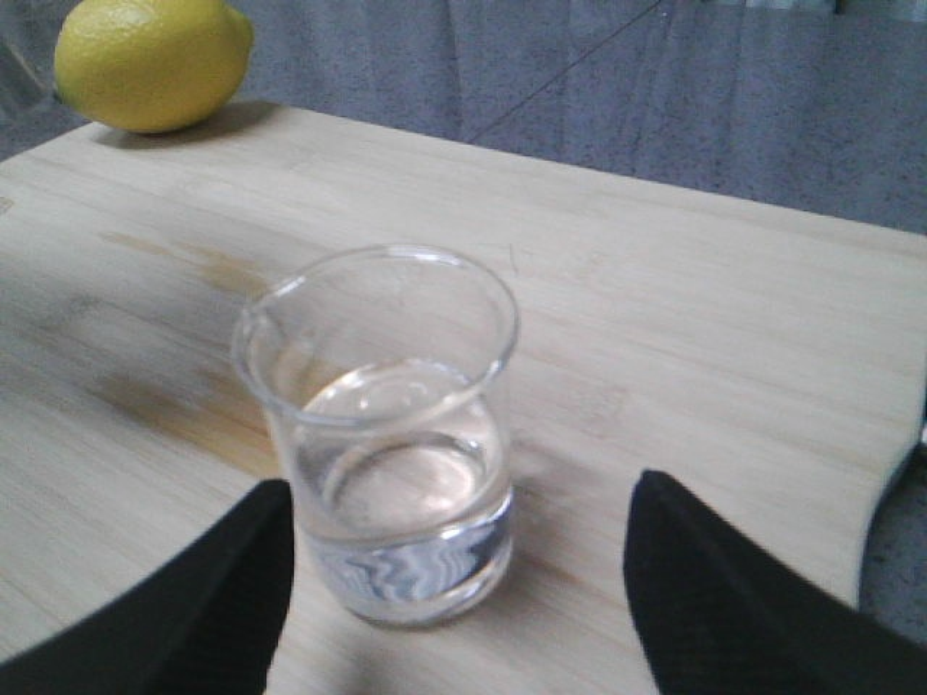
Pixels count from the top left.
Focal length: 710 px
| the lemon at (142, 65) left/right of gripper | left |
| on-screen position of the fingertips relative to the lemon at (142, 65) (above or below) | below |
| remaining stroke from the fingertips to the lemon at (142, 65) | 23.0 cm |
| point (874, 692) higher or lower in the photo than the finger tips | lower |
